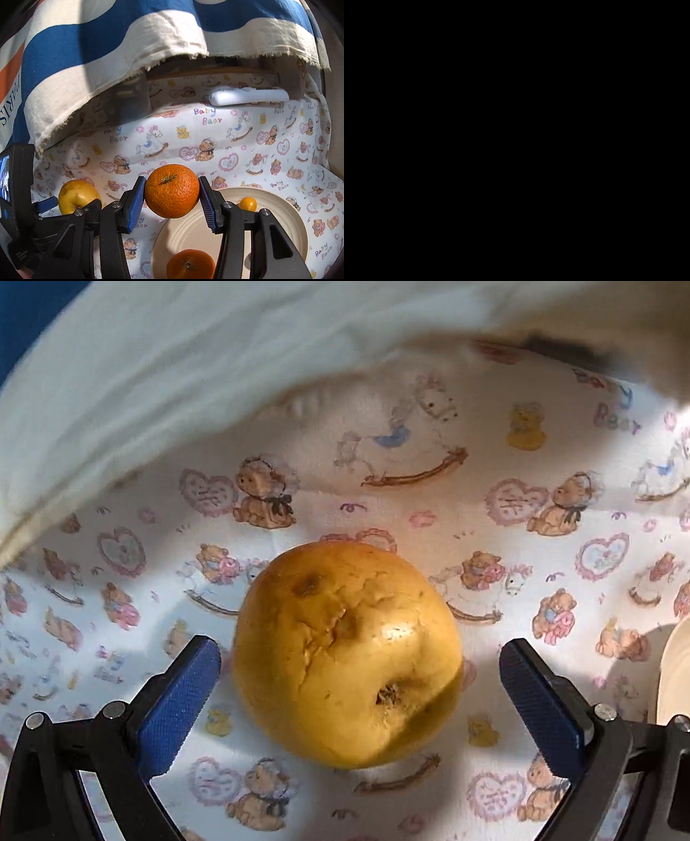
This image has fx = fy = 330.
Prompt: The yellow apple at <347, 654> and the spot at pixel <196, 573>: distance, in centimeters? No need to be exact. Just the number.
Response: 11

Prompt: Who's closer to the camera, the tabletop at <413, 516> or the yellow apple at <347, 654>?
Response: yellow apple

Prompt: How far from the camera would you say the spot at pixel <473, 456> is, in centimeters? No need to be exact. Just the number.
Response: 11

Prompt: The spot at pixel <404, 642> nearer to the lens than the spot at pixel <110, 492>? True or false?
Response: True.

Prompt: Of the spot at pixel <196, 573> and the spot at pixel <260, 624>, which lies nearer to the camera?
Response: spot at pixel <260, 624>

